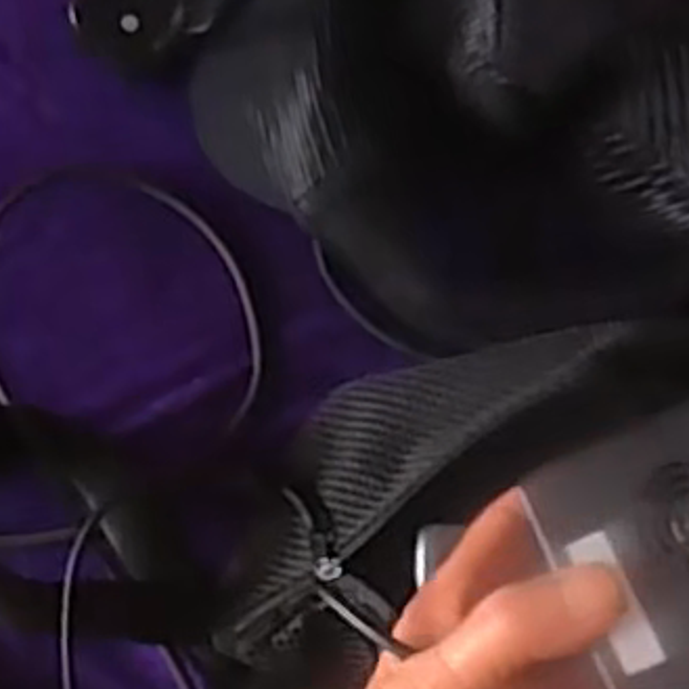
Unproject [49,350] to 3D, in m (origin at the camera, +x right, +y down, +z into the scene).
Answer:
(-0.122, 0.003, 0.524)

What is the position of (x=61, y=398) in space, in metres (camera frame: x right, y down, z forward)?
(-0.115, 0.022, 0.516)

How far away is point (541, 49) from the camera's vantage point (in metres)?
0.49

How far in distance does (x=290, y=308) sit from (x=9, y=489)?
5.26 inches

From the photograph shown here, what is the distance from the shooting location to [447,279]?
511mm

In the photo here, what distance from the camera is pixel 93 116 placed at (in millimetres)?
556

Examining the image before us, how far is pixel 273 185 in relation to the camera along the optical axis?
1.660 feet

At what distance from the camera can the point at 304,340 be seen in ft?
1.72

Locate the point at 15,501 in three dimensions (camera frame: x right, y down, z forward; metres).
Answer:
(-0.127, 0.061, 0.492)

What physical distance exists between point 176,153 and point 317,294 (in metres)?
0.09

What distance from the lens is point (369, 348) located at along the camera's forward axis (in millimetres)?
522

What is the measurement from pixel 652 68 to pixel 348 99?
0.370ft

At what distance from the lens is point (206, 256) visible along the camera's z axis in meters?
0.54

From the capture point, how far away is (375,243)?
0.50m

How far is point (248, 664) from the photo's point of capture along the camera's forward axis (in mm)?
470

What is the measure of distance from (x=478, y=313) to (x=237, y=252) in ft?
0.34

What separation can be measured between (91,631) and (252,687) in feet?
0.21
